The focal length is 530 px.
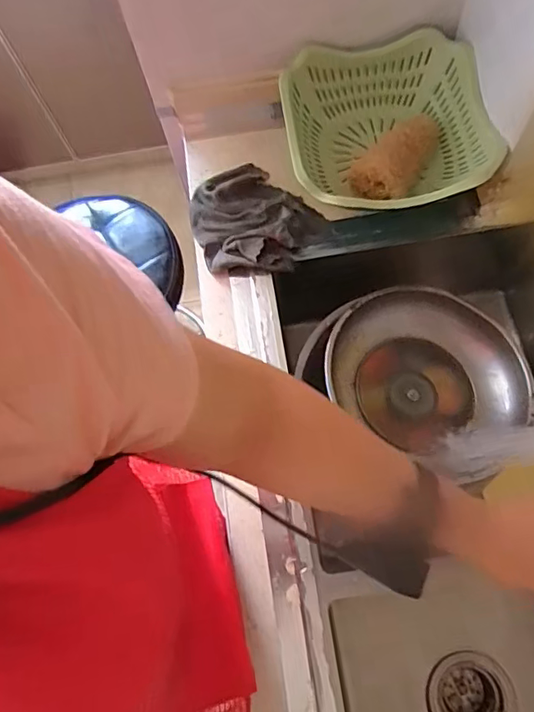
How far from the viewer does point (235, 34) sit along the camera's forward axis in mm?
782

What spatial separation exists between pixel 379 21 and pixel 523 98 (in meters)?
0.317

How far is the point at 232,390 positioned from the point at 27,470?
18.6cm

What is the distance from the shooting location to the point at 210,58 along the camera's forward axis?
0.833m

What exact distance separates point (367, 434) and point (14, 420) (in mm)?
276

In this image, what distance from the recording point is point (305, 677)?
53.6 centimetres

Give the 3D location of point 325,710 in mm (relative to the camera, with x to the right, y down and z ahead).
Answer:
(58, 354, 529)

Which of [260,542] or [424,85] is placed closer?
[260,542]

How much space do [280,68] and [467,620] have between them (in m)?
0.789

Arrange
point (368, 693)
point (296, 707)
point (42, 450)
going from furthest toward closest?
point (368, 693), point (296, 707), point (42, 450)

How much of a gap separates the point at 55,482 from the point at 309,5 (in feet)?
2.501

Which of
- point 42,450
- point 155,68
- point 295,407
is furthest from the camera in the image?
point 155,68

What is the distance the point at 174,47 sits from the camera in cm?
81.5

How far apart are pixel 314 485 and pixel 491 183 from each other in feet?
1.541

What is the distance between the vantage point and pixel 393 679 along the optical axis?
27.31 inches

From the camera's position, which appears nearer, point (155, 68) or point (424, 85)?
point (424, 85)

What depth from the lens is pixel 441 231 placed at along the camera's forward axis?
0.705 m

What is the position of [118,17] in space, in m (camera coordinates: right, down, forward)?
(-0.364, -0.832, 1.300)

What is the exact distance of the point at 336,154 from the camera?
73.3 cm

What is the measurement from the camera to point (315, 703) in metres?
0.529

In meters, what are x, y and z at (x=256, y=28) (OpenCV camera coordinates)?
(-0.015, -0.476, 0.768)

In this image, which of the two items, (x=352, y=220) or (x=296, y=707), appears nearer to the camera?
(x=296, y=707)

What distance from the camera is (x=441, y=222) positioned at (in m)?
0.708
